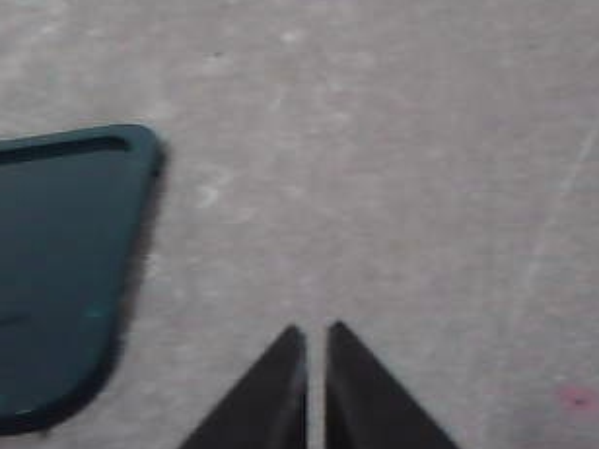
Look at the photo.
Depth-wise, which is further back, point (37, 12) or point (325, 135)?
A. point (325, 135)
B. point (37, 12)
B. point (37, 12)

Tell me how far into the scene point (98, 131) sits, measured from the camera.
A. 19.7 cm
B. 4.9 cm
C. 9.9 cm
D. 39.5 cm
D. 39.5 cm

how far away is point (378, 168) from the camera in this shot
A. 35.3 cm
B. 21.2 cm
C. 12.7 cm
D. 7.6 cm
A. 35.3 cm

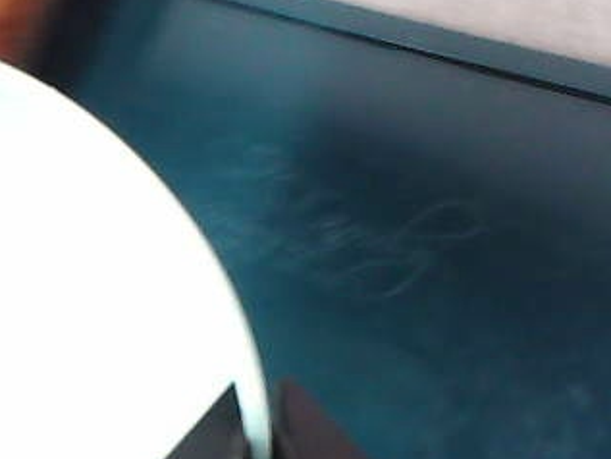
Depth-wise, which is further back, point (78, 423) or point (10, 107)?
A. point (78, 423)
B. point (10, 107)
A. point (78, 423)

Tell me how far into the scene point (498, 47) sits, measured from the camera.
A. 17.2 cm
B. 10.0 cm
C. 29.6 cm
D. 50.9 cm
C. 29.6 cm

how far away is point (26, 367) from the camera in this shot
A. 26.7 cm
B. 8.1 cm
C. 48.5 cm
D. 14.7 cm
D. 14.7 cm

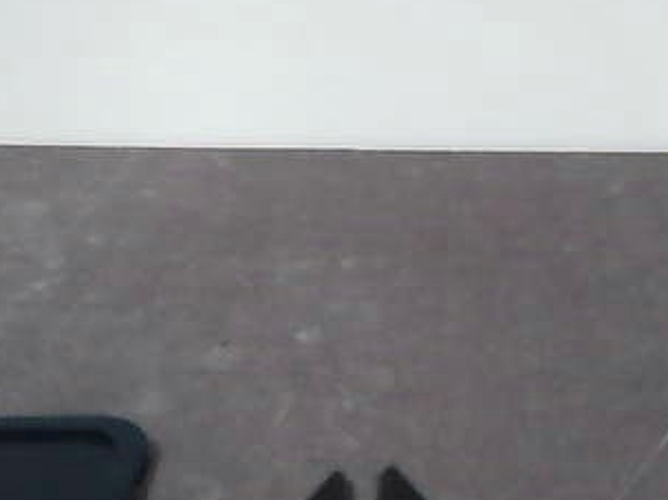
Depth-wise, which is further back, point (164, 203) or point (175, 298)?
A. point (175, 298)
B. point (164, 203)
B. point (164, 203)

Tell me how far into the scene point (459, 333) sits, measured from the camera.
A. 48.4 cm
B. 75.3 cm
A. 48.4 cm

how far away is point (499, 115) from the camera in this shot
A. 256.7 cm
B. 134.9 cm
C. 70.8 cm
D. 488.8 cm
C. 70.8 cm

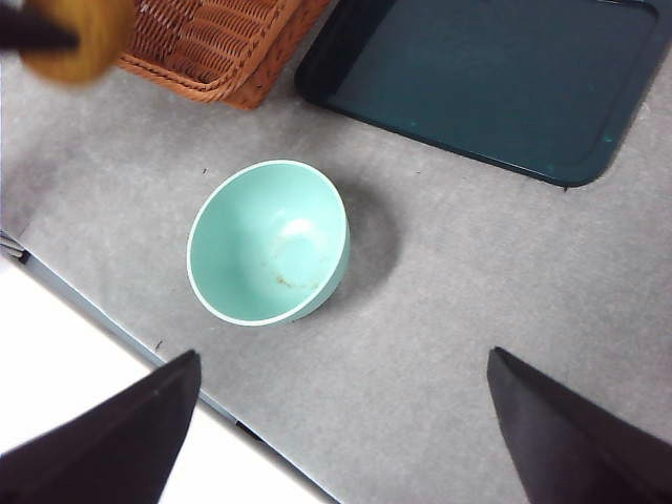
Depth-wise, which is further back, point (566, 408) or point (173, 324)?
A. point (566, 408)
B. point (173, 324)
B. point (173, 324)

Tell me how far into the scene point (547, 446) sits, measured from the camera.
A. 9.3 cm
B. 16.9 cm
A. 9.3 cm

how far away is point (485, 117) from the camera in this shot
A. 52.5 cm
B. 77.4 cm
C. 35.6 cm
C. 35.6 cm

